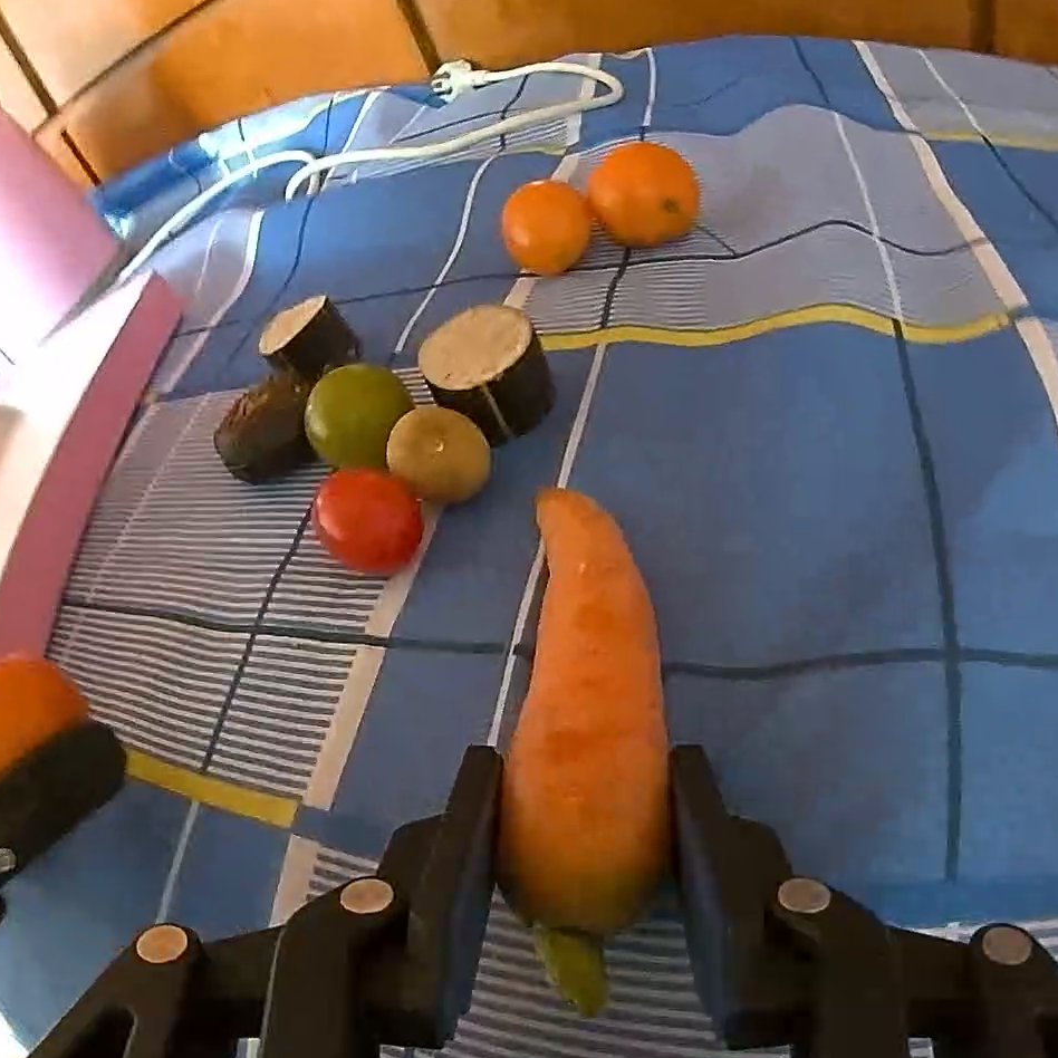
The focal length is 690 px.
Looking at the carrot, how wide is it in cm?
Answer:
3
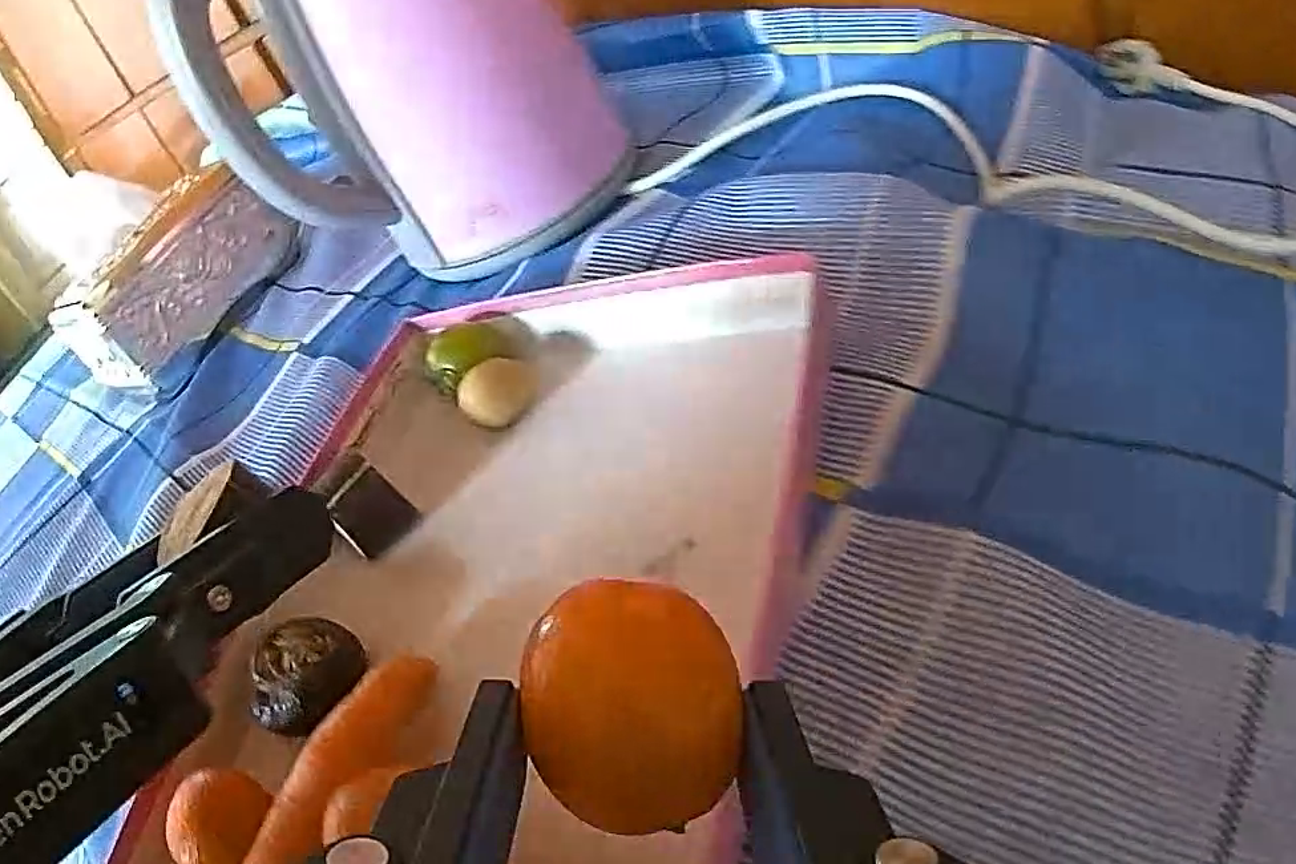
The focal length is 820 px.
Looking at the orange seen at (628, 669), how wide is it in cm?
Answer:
3
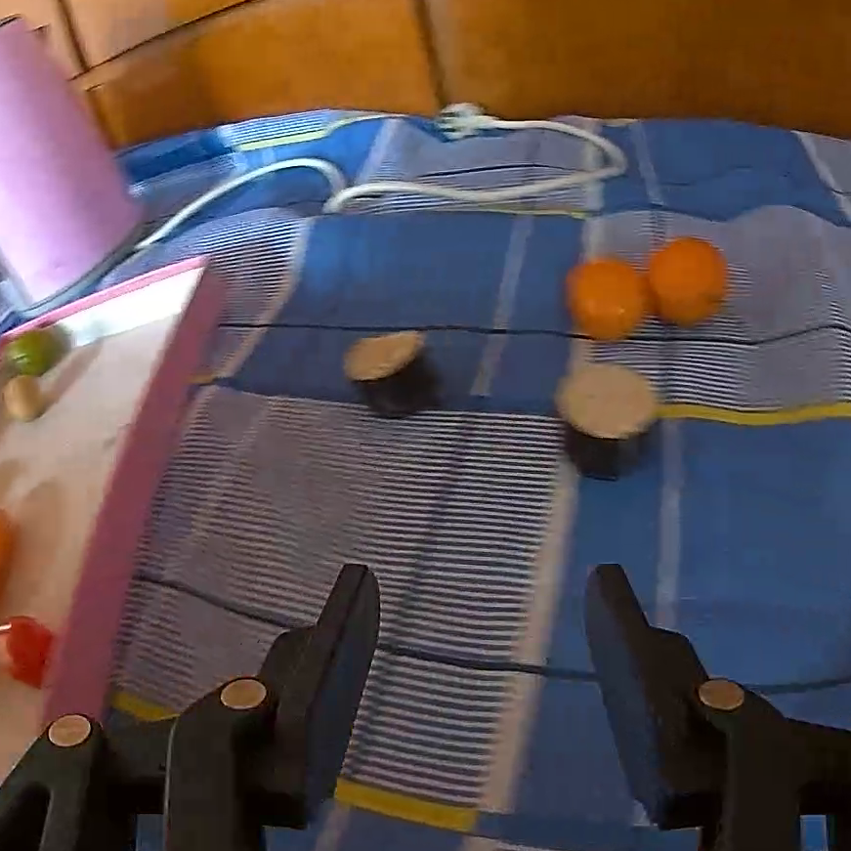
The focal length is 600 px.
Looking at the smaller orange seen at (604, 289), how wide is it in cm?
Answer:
3
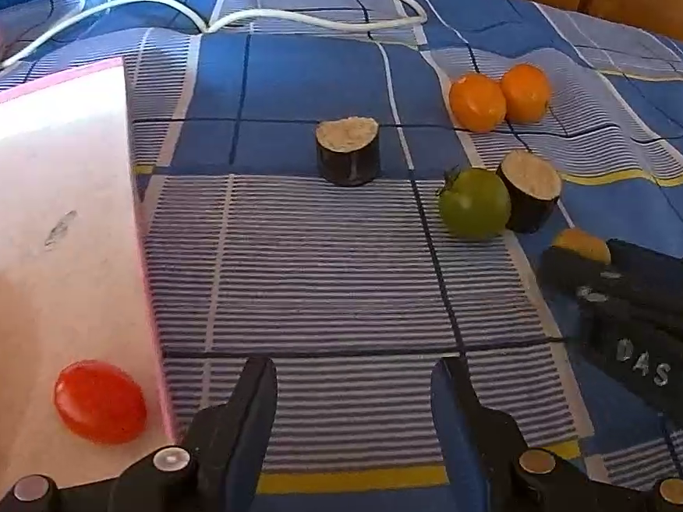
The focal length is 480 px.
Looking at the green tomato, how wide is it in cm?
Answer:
3
